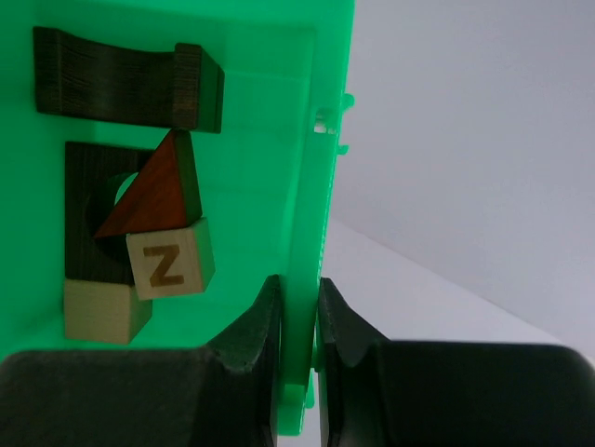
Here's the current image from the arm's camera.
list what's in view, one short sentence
A green bin holding dark, reddish and tan blocks, with black gripper fingers at its rim.

Estimate the camera's range to the green plastic bin at (x=270, y=112).
19.8 centimeters

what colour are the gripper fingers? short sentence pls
The gripper fingers are black.

How far is the green plastic bin at (x=270, y=112) located from the dark brown arch block at (x=126, y=87)?
7.0 centimeters

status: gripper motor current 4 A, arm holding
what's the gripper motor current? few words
4 A

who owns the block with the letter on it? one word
Unknown

